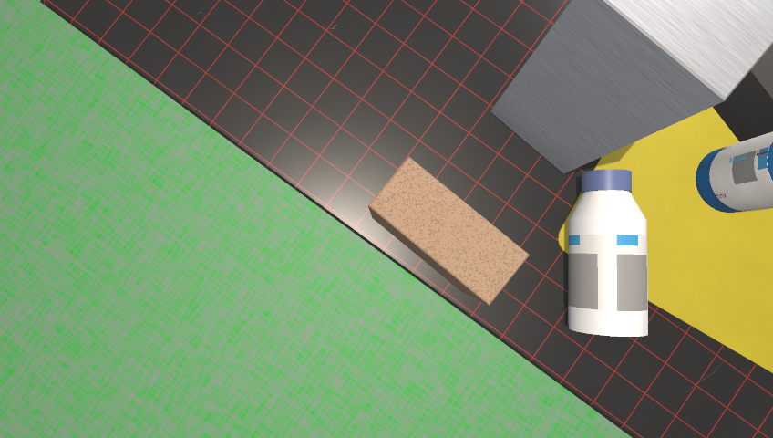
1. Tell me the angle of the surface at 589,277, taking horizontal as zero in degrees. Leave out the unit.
50
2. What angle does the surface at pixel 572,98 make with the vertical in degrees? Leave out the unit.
0
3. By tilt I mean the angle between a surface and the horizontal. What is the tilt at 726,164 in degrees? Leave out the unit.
90
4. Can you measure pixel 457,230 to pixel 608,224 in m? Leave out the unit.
0.106
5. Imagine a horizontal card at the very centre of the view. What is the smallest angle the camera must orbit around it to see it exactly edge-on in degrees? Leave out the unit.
86
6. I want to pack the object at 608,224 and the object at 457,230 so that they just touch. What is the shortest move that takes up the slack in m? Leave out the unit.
0.045
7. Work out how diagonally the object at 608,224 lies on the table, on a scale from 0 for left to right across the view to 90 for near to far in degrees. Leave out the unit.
89
